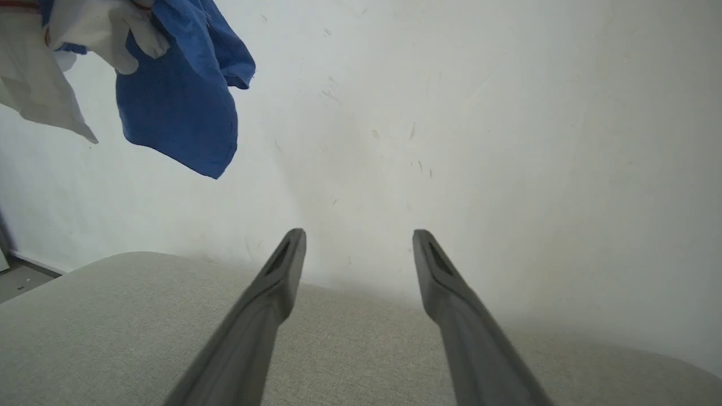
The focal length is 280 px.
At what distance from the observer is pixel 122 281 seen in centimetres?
48.0

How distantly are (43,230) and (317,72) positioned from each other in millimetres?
1364

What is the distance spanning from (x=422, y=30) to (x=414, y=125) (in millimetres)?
134

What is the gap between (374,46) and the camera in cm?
42.9

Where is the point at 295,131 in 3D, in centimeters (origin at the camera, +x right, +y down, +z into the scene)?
(-12.4, -13.3, 52.2)

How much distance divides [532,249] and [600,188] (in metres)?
0.128

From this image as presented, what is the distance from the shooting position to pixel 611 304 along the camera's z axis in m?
0.427

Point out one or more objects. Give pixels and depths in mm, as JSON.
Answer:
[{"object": "plain white wall", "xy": [509, 111], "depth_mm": 393}]

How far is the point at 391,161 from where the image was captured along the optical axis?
0.476 metres

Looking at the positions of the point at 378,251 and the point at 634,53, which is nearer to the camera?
the point at 634,53

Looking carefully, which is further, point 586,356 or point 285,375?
point 586,356

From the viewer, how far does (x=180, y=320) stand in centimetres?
38.1

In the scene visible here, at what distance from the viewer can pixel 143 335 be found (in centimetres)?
35.3

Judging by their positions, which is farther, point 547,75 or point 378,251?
point 378,251

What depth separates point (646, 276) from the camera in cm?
39.6

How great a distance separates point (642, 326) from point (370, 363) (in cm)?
43.8

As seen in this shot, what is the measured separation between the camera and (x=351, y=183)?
51.7 centimetres

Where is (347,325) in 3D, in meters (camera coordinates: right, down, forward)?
(-0.019, 0.169, 0.388)
